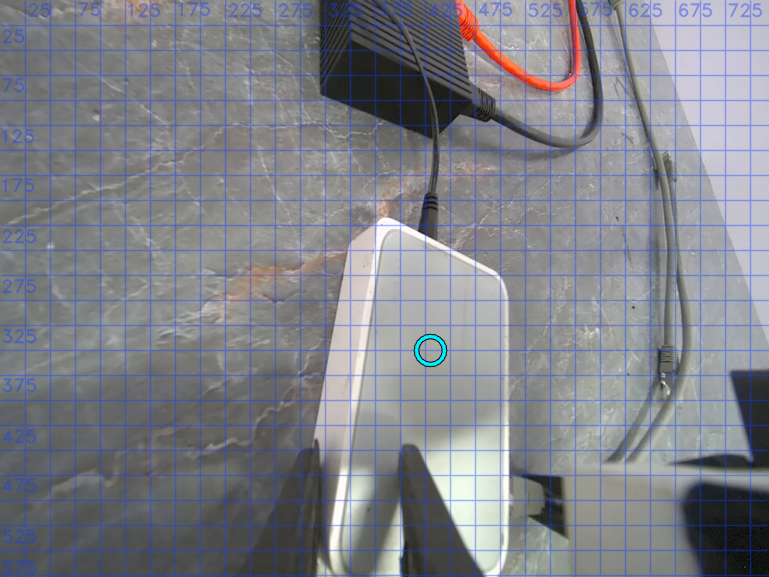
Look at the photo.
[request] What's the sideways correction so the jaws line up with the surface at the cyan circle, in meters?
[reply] 0.027 m to the right
